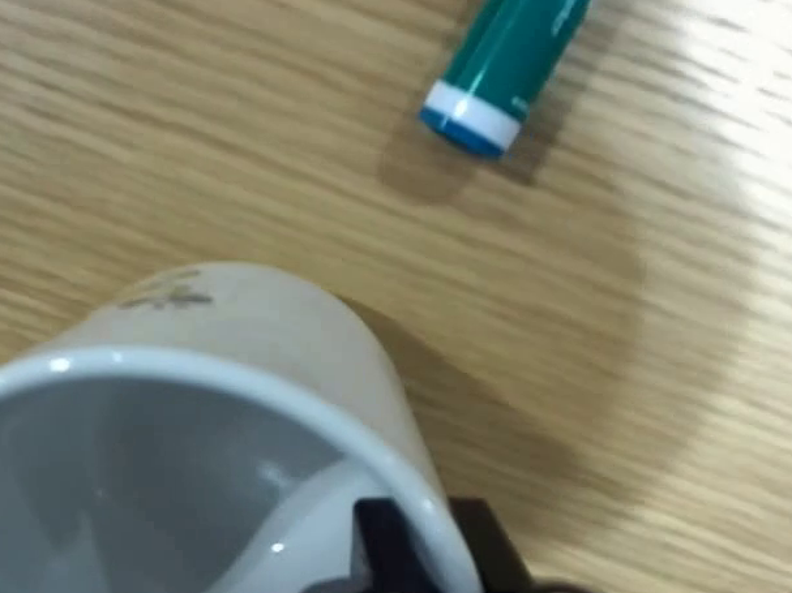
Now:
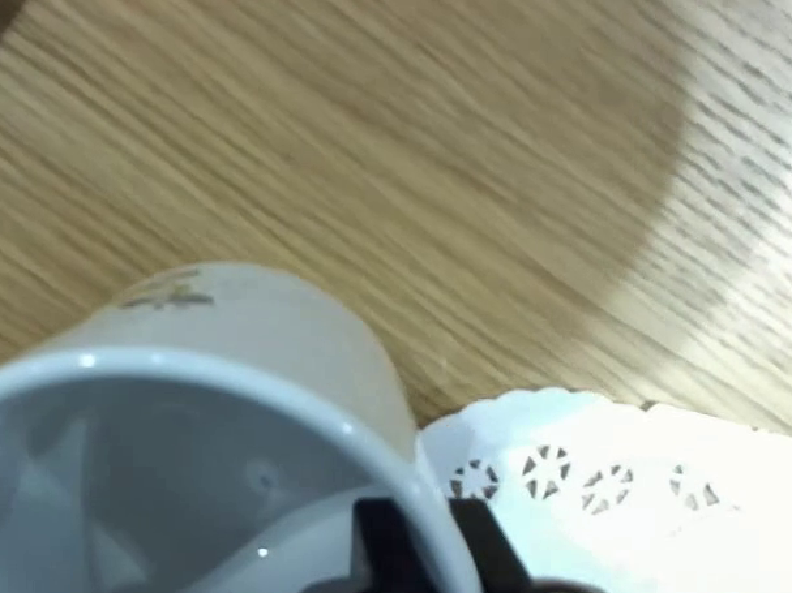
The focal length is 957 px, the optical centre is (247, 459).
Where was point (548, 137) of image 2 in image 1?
out of view
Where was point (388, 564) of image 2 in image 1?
on the gripper
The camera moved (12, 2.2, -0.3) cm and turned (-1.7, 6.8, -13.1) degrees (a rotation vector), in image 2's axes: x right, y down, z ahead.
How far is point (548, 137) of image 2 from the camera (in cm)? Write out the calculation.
Same point in image 1: out of view, so can't triangulate
Depth by eye ≈ 20.3 cm
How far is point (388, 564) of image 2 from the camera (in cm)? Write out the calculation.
Same point in image 1: it moves with the camera, so can't triangulate
Depth by eye ≈ 14.0 cm
